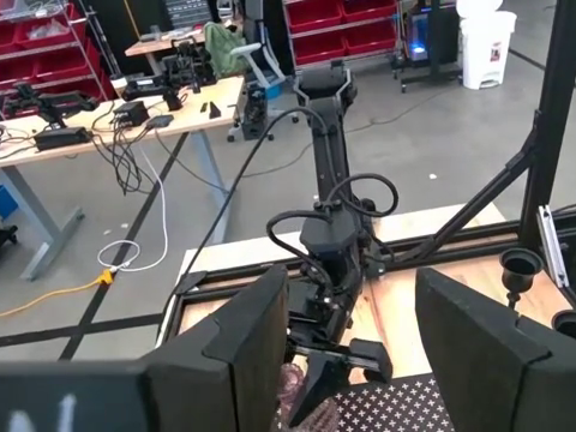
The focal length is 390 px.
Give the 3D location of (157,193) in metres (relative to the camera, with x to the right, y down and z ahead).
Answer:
(-1.046, -0.178, 3.228)

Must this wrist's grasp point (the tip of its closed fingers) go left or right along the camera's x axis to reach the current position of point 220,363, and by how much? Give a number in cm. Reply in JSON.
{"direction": "left", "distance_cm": 2.9}

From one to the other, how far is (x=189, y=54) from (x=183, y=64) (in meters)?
0.195

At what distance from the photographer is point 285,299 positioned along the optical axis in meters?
0.098

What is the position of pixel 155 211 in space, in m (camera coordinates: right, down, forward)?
(-0.992, -0.030, 3.006)

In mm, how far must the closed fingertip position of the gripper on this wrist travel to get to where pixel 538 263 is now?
278

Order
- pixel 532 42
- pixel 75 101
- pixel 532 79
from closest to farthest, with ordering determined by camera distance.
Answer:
pixel 75 101, pixel 532 79, pixel 532 42

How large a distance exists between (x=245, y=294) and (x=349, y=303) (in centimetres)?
39.3

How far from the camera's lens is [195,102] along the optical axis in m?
2.282

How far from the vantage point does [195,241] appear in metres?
2.589

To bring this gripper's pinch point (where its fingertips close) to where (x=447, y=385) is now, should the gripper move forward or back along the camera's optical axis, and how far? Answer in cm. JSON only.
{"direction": "back", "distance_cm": 2.5}

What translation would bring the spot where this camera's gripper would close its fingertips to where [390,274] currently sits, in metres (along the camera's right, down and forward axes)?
(0.193, 0.100, 0.677)

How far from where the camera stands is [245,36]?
3.542 m

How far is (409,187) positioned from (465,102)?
152.9cm

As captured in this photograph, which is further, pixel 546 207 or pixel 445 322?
pixel 546 207

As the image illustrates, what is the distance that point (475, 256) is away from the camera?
77.6cm

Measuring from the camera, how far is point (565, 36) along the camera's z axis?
52.3 cm

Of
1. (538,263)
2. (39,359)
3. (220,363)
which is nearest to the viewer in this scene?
(220,363)

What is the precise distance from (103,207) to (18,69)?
273.2 cm

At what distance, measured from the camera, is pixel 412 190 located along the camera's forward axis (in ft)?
8.540

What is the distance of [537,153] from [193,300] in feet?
2.367

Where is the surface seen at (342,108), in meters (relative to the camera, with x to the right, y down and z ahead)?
(0.080, -0.157, 0.565)

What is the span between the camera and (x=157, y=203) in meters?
3.101

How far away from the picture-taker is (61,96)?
2.263 meters

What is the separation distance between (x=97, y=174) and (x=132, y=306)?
6.616 ft

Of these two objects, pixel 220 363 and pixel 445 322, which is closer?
pixel 220 363
